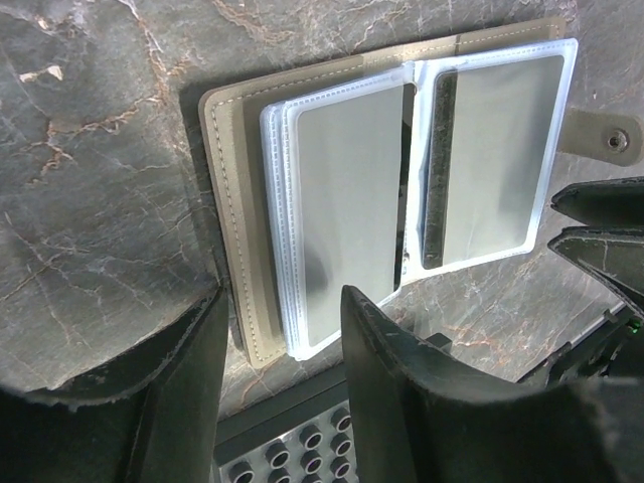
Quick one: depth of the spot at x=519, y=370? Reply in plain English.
The spot at x=519, y=370 lies at roughly 13.6 inches from the camera.

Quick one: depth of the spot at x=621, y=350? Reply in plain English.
The spot at x=621, y=350 lies at roughly 16.3 inches from the camera.

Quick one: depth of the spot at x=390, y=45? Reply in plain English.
The spot at x=390, y=45 lies at roughly 5.9 inches from the camera.

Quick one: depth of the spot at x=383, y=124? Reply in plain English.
The spot at x=383, y=124 lies at roughly 5.7 inches from the camera.

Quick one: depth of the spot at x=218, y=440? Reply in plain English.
The spot at x=218, y=440 lies at roughly 6.6 inches from the camera.

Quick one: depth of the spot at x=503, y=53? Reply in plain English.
The spot at x=503, y=53 lies at roughly 6.4 inches from the camera.

